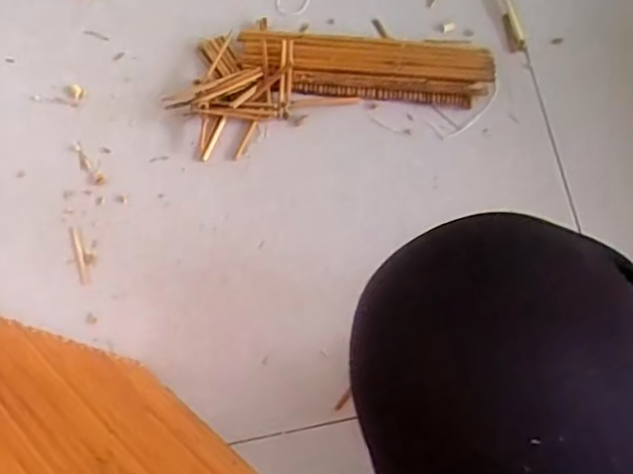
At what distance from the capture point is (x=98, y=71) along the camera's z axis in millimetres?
698

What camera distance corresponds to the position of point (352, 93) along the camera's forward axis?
67.3 centimetres

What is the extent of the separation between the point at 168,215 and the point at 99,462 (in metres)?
0.334

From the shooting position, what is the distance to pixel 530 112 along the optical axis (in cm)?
65.8

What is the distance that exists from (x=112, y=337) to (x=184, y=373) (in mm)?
83

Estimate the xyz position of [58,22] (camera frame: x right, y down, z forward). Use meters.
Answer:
(-0.290, -0.242, 0.714)

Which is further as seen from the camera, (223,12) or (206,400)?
(223,12)

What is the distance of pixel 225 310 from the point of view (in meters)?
0.650

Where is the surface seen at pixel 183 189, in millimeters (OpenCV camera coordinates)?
(-141, -51, 672)

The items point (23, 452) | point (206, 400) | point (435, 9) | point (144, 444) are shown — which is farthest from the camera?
point (435, 9)

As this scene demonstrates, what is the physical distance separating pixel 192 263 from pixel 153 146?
13.4 centimetres

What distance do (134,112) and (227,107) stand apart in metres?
0.104

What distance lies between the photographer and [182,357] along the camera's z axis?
639 millimetres

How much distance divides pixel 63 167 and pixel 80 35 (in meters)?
0.154

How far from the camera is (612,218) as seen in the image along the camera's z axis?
2.184ft

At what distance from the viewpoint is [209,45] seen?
694 millimetres

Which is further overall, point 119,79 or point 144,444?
point 119,79

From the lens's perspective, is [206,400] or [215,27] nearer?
[206,400]

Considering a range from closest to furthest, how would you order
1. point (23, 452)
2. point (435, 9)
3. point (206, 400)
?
1. point (23, 452)
2. point (206, 400)
3. point (435, 9)

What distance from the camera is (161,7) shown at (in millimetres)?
708

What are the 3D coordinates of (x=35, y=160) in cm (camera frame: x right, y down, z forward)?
(-30.0, -8.2, 67.6)

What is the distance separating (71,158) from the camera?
678 millimetres

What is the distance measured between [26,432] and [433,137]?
0.473m
